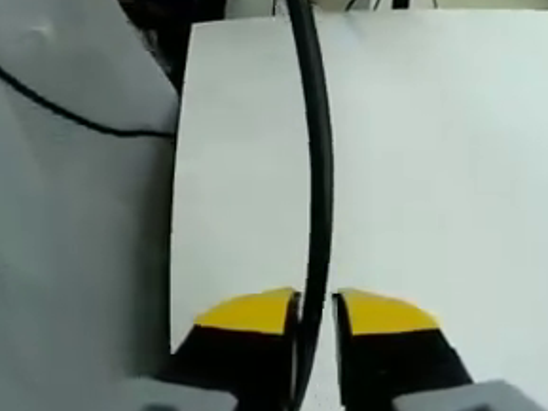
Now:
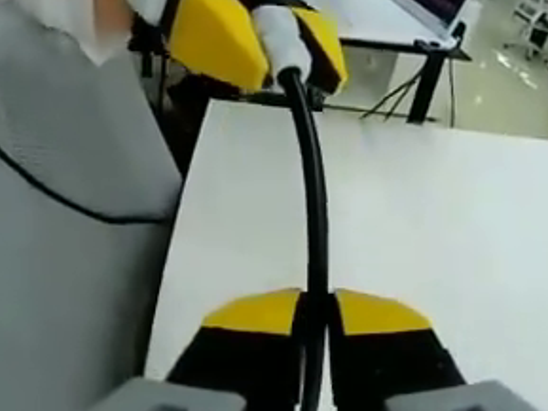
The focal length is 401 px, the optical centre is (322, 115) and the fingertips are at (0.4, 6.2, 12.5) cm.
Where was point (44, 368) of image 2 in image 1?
[64, 294]
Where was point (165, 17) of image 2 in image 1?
out of view
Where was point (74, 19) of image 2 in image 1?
out of view
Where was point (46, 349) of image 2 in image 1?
[64, 272]
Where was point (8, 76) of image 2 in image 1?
out of view
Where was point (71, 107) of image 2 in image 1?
[55, 24]
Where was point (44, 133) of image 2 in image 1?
[35, 51]
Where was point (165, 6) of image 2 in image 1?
out of view
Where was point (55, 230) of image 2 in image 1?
[59, 145]
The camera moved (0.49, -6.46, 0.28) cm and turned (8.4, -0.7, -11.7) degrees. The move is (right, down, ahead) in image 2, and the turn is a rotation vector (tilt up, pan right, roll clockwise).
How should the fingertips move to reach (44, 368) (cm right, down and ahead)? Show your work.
In image 1: (64, 294)
Lens distortion: too large to triangulate
Depth ≈ 17.3 cm
Right of the camera ≈ -18.1 cm
Down from the camera ≈ 16.5 cm
From the fingertips = (right, down, depth) - fingertips = (-18.1, 16.5, 17.3) - (0.4, 6.2, 12.5) = (-18.5, 10.3, 4.8) cm
Between the fingers? no
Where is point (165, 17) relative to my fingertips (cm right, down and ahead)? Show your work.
In image 1: out of view, so can't triangulate
Depth ≈ 15.0 cm
Right of the camera ≈ -6.3 cm
Down from the camera ≈ -3.9 cm
From the fingertips = (right, down, depth) - fingertips = (-6.3, -3.9, 15.0) - (0.4, 6.2, 12.5) = (-6.7, -10.1, 2.5) cm
Between the fingers? no
